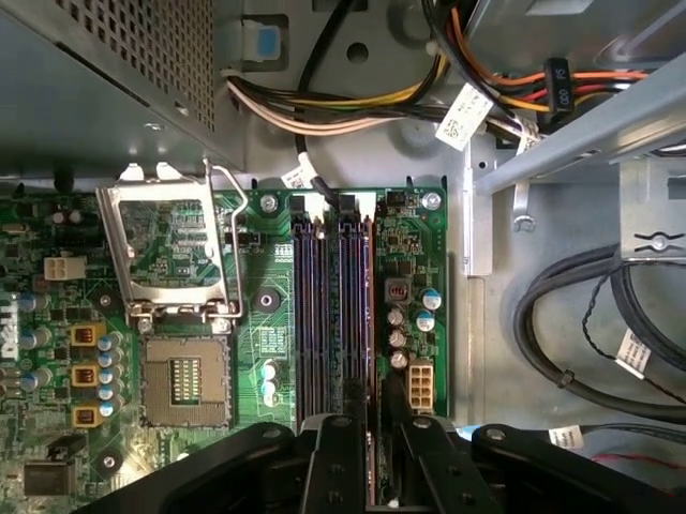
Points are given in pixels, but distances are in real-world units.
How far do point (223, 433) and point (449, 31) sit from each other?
188 millimetres

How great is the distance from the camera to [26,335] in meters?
0.187

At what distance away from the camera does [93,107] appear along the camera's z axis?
10.7 cm

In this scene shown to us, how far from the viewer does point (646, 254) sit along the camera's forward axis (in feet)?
0.467

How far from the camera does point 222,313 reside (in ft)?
0.617

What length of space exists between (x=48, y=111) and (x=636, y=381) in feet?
0.821

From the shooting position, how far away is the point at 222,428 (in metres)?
0.191

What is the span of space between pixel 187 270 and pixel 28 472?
0.396ft

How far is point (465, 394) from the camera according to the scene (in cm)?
20.0

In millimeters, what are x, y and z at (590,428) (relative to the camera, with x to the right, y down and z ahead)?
(106, 72, 180)

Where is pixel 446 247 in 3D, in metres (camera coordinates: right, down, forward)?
(0.046, -0.006, 0.188)

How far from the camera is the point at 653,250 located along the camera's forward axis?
0.467 feet

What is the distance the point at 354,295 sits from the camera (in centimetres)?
17.3

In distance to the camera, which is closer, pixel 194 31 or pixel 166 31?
pixel 166 31

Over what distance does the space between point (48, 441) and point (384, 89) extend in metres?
0.228

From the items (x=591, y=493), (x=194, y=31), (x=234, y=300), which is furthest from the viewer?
(x=234, y=300)

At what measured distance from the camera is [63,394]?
0.640 ft

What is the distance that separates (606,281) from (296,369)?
0.147 metres

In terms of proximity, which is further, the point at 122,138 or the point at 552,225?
the point at 552,225

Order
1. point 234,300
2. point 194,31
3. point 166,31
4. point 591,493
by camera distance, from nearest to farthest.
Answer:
point 591,493, point 166,31, point 194,31, point 234,300

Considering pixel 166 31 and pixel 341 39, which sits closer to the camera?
pixel 166 31

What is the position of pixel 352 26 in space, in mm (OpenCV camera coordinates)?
(4, -111, 198)

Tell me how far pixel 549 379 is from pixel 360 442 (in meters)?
0.130
